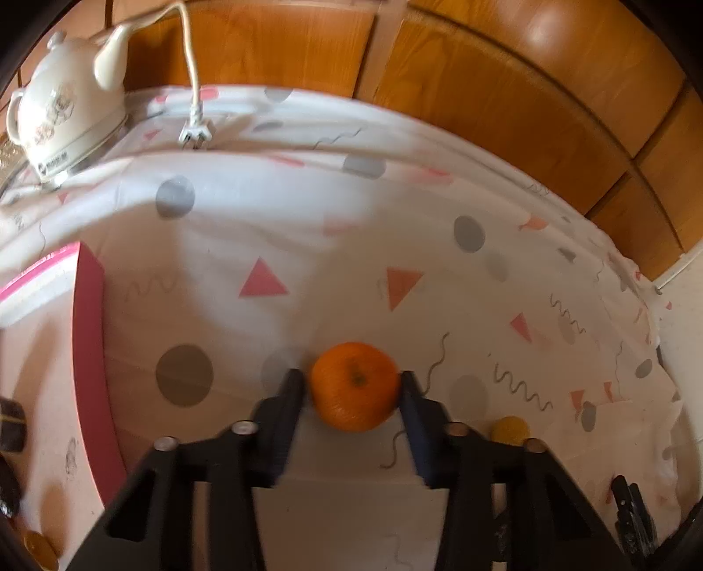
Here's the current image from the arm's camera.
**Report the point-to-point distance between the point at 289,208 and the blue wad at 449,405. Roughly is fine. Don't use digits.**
Not in view.

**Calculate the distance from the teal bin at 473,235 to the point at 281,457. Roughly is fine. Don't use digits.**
Not in the image.

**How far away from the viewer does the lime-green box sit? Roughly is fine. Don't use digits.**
Not in this picture.

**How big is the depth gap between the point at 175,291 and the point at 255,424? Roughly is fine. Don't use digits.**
Forty-seven millimetres.

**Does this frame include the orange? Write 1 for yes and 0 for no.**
1

